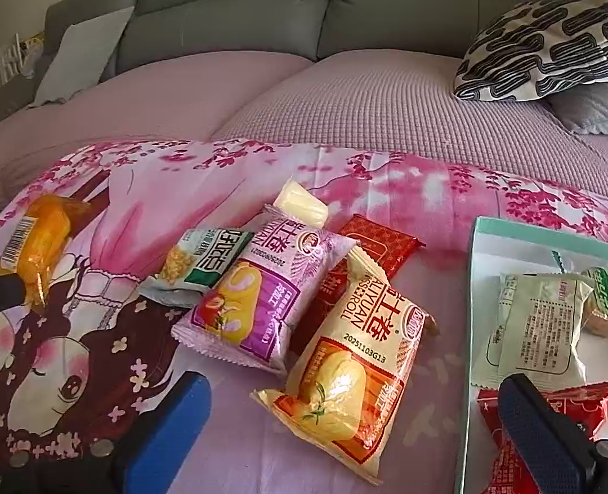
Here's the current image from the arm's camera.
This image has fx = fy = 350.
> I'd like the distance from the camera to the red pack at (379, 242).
22.9cm.
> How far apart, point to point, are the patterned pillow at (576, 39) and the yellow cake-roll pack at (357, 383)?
48.7cm.
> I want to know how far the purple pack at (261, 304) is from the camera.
16.0cm.
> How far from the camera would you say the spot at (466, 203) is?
26.3cm.
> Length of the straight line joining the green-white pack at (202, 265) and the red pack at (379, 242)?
11.7cm.
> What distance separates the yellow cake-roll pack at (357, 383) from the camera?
13.4cm.
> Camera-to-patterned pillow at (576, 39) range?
28.3cm.
